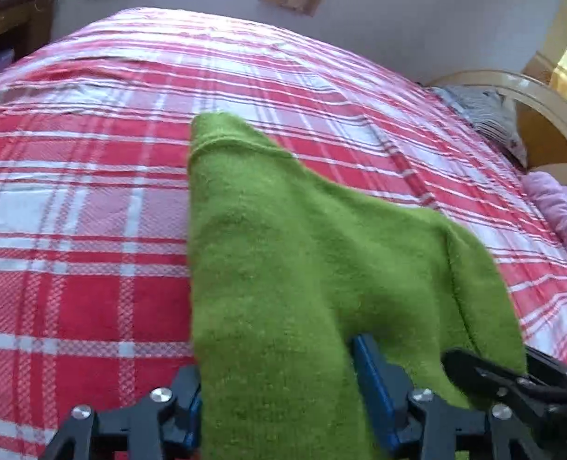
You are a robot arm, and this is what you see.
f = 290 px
Quick one: depth of the point at (298,249) in cm? Digits only. Answer: 11.2
Using depth, how far is the spot at (157,407) from the point at (298,249) in cm? Digits only. Answer: 7.7
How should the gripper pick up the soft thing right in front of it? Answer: Pinch a fold of the fabric gently and lift it slowly so it doesn't snag or slip.
Looking at this photo, is the spot at (95,383) farther from the camera than the spot at (364,308)? (yes/no) Answer: No
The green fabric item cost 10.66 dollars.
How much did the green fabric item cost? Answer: The green fabric item cost 10.66 dollars.
So how far is the spot at (435,59) from the spot at (364,308) in cm? Digits only. Answer: 241.5
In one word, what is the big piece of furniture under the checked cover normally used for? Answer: Sleeping
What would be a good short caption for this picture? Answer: Gripper with green cloth by a plaid-covered bed
